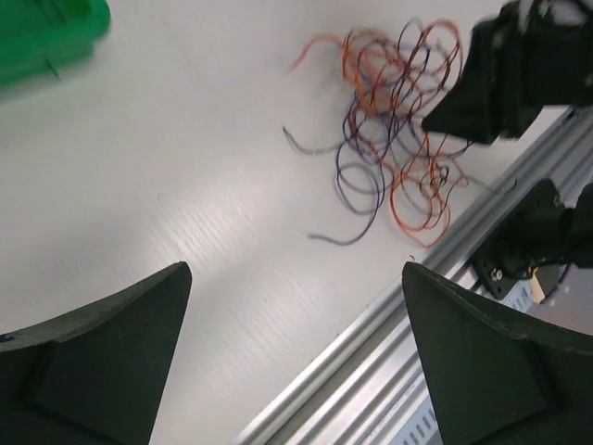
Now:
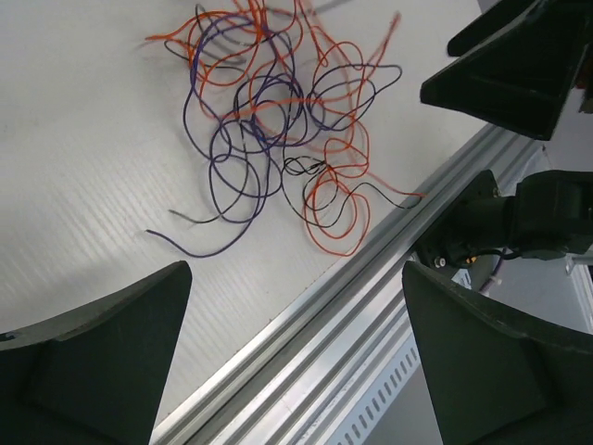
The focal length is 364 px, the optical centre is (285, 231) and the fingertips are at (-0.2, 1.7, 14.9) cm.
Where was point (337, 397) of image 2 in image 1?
[401, 400]
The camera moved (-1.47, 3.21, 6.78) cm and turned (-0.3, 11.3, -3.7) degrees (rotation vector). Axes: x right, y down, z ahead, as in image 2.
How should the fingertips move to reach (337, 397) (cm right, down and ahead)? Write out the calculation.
Same point in image 1: (401, 400)
Lens distortion: small, but the parallax is too slight for a reliable depth
Depth by eye: about 34.7 cm
Right of the camera: about 5.1 cm
Down from the camera: about 15.9 cm
From the fingertips = (right, down, depth) - fingertips = (5.1, 15.9, 34.7) - (-0.2, 1.7, 14.9) = (5.3, 14.2, 19.8) cm
Would the fingertips close on that exact spot? no
